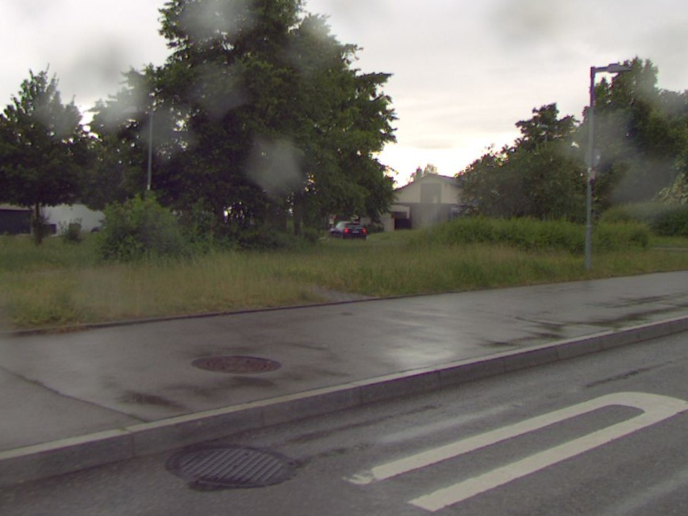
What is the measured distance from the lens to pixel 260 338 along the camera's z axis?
8.24m

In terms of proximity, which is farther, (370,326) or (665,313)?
(665,313)

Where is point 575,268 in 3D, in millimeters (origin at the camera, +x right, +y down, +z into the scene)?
(4738, 179, 18011)

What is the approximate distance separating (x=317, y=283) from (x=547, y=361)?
159 inches

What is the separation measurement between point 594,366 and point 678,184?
41732 millimetres

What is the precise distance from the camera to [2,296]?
27.9ft

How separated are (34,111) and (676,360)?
26497mm

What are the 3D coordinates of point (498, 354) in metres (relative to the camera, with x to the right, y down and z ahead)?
(1.41, 0.88, 8.05)

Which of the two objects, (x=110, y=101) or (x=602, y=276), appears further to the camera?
(x=110, y=101)

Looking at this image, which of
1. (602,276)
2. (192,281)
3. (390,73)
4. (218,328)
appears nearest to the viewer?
(218,328)

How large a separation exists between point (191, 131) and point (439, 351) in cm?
1513

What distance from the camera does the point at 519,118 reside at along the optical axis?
66.7m

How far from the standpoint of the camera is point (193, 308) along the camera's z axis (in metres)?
9.83

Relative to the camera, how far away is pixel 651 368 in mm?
8701

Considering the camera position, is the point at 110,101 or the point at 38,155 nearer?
the point at 110,101

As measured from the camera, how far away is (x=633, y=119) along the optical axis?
176 feet

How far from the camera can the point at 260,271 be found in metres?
14.2

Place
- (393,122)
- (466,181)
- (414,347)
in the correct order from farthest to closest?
(393,122) → (466,181) → (414,347)

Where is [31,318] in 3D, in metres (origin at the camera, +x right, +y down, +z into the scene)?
(-3.31, 0.64, 8.16)

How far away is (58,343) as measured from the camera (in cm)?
737

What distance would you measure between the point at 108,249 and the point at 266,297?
18.2 ft

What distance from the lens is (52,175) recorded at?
30.0 meters

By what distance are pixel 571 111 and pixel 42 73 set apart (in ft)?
149
